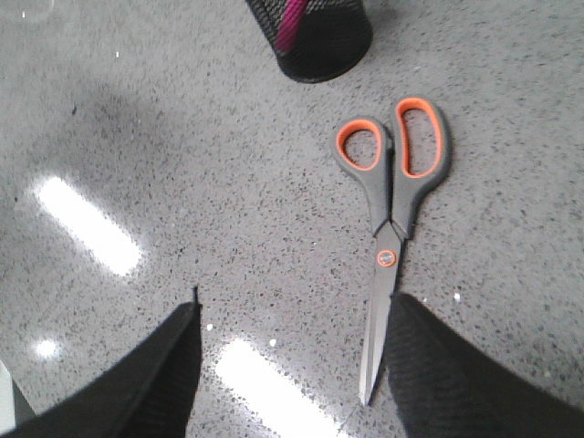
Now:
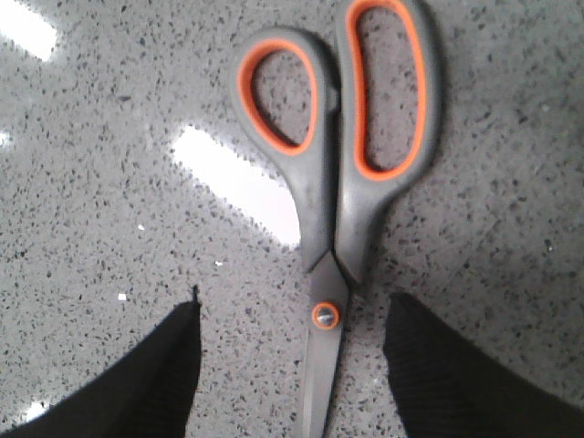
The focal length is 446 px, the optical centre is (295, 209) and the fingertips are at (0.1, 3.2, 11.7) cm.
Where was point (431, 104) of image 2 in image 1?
[443, 141]
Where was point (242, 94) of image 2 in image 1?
[338, 146]
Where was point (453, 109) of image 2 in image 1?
[457, 149]
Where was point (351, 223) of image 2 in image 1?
[401, 201]
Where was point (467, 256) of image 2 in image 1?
[475, 223]
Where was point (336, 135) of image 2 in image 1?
[391, 163]
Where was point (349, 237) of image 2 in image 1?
[400, 209]
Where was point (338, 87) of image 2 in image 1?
[392, 138]
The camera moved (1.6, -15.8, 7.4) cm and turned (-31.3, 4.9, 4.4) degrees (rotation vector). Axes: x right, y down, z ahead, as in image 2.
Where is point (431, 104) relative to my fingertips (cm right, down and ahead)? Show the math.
Same point in image 1: (443, 141)
Lens distortion: small
Without the rotation = (443, 141) rotated by (31.3, -4.9, -4.4) degrees = (419, -172)
Shift in y = -172 - 104 = -276 px
Pixels from centre = -172 - 209 = -381 px
Depth = (focal length × move down - pixels from centre × move ahead) / shift = (446 × (-15.8) - (-381) × 7.4) / (-276) = (-7046.8 - (-2819.4)) / (-276) = -4227.4 / (-276) = 15.3 cm
Right of the camera = (x - centre x) × depth / focal length = (431 - 295) × 15.3 / 446 = 4.7 cm
Down from the camera = (y - centre y) × depth / focal length = (104 - 209) × 15.3 / 446 = -3.6 cm
Offset = (right, down, depth) - fingertips = (4.7, -3.6, 15.3) - (0.1, 3.2, 11.7) = (4.6, -6.8, 3.6) cm
Between the fingers? no
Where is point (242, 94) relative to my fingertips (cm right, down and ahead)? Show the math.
Same point in image 1: (338, 146)
Lens distortion: small
Without the rotation = (338, 146) rotated by (31.3, -4.9, -4.4) degrees = (288, -158)
Shift in y = -158 - 94 = -252 px
Pixels from centre = -158 - 209 = -367 px
Depth = (focal length × move down - pixels from centre × move ahead) / shift = (446 × (-15.8) - (-367) × 7.4) / (-252) = (-7046.8 - (-2715.8)) / (-252) = -4331 / (-252) = 17.2 cm
Right of the camera = (x - centre x) × depth / focal length = (242 - 295) × 17.2 / 446 = -2.0 cm
Down from the camera = (y - centre y) × depth / focal length = (94 - 209) × 17.2 / 446 = -4.4 cm
Offset = (right, down, depth) - fingertips = (-2.0, -4.4, 17.2) - (0.1, 3.2, 11.7) = (-2.1, -7.6, 5.5) cm
Between the fingers? no
